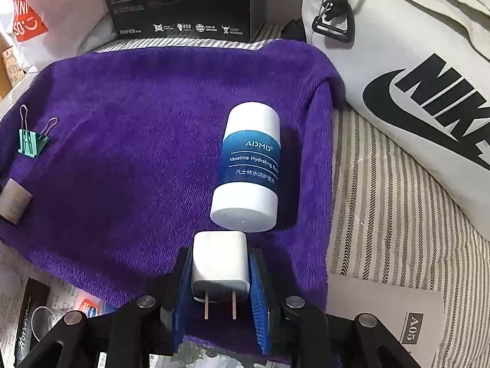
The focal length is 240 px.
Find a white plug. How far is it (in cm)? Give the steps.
Location: (219, 254)
Edge pixels: (219, 231), (220, 302)
Size in the image = √((220 - 219)² + (302 - 231)²) = 71 px
Real size ≈ 3.5 cm
Distance from the camera = focal length · real size / size in the image = 240 · 3.5 / 71 = 11.8 cm
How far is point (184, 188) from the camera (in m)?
0.161
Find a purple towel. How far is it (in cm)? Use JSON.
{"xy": [120, 184], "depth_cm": 16.7}
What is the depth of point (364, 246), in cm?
13.7
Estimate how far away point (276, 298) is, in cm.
7.7
